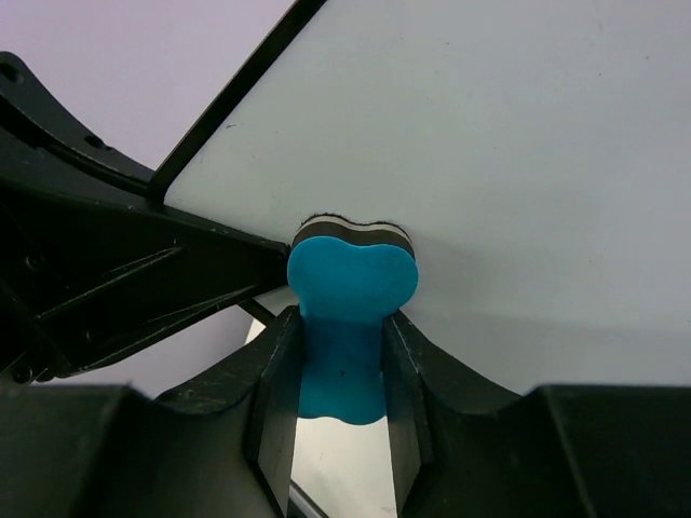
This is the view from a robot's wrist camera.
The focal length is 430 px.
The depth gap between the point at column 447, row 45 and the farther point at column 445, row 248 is 3cm.
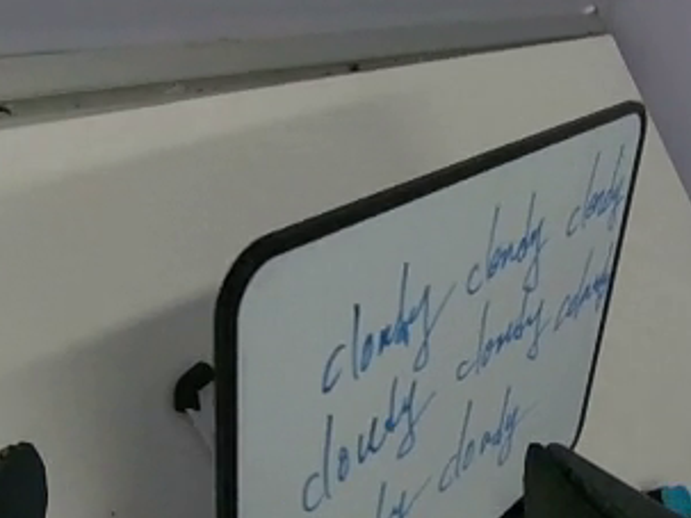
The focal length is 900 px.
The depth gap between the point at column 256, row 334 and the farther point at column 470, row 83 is 41cm.
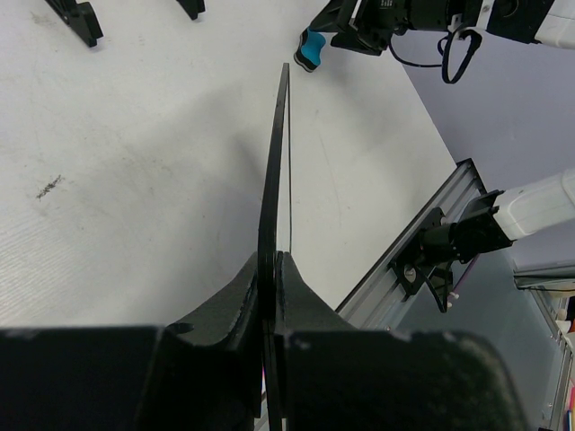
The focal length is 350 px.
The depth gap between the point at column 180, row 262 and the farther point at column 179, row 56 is 6cm.
